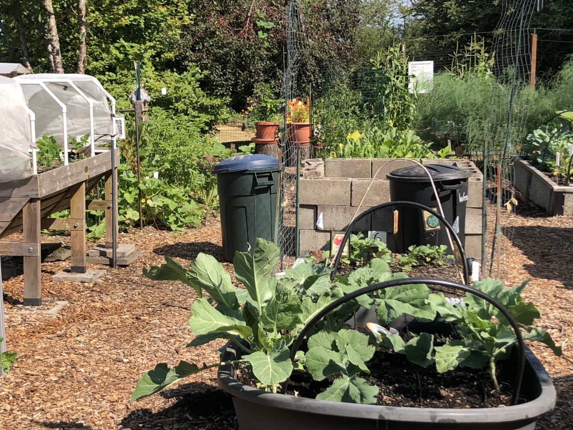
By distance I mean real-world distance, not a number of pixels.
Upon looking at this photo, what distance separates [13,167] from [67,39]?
8979mm

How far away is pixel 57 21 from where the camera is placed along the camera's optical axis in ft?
44.3

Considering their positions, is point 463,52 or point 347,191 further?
point 463,52

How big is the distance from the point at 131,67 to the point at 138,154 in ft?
17.5

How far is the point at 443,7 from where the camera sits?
74.9ft

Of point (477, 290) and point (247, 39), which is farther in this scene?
point (247, 39)

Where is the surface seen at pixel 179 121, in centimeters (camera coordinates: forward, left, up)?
(1113, 149, 130)

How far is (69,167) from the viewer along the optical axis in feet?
20.0

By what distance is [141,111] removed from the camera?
8.72 meters

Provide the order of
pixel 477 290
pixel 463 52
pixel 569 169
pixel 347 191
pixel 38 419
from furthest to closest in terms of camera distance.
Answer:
pixel 463 52 > pixel 569 169 > pixel 347 191 > pixel 38 419 > pixel 477 290

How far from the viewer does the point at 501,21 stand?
23.1 ft

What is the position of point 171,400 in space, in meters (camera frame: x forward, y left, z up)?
(3.79, 0.55, -0.88)

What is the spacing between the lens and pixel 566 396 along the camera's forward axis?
3958 millimetres

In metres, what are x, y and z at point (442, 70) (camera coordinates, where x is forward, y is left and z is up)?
(16.78, -3.14, 2.93)

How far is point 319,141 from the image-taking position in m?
11.6

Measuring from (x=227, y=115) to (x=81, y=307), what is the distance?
967 centimetres

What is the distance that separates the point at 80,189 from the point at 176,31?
8.20 meters

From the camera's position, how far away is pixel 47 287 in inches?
244

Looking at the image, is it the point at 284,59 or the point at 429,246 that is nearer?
the point at 429,246

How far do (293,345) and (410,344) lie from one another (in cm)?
46

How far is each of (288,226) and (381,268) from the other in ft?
15.4

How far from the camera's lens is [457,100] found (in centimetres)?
1229

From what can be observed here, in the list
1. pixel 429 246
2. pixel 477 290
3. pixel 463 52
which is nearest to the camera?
pixel 477 290
